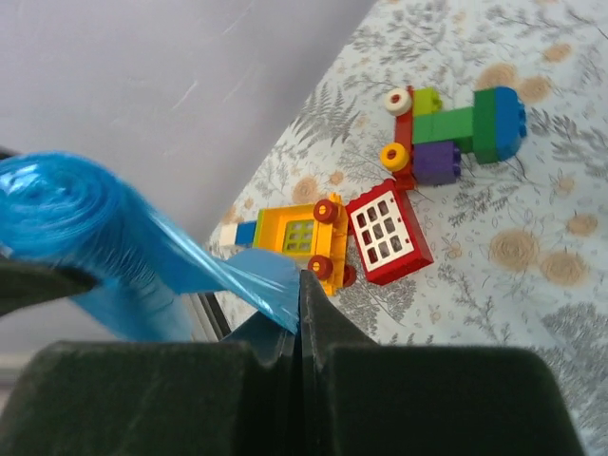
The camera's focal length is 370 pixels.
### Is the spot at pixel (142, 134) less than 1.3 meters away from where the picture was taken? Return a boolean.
True

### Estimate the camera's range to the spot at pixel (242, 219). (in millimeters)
602 millimeters.

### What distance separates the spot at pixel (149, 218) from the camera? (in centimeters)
10.6 centimeters.

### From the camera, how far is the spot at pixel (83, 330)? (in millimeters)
685 millimeters.

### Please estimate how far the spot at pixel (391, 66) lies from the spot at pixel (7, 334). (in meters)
0.727 meters.

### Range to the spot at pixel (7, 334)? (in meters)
0.609 meters.

